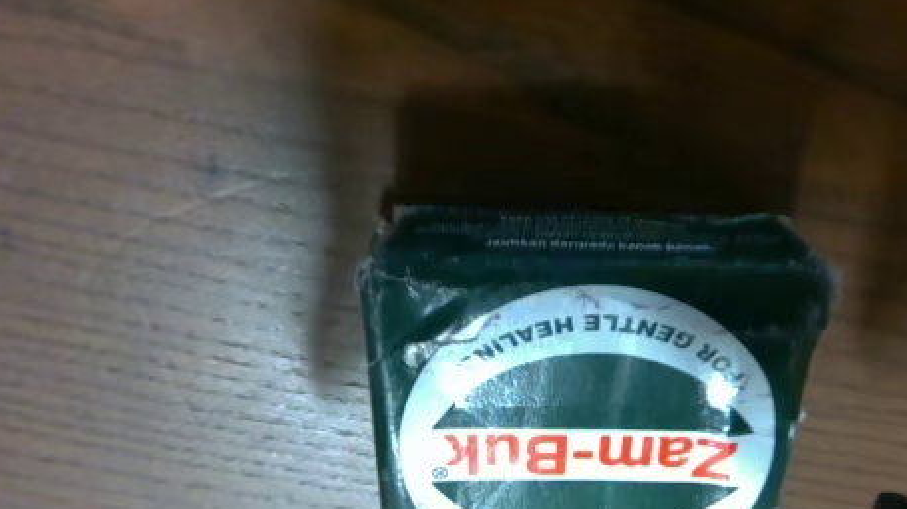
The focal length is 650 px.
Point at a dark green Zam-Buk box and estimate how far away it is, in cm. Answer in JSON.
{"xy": [591, 339], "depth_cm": 8.8}
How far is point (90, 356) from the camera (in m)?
0.117
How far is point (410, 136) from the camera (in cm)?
10.1
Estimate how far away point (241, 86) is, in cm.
9.7
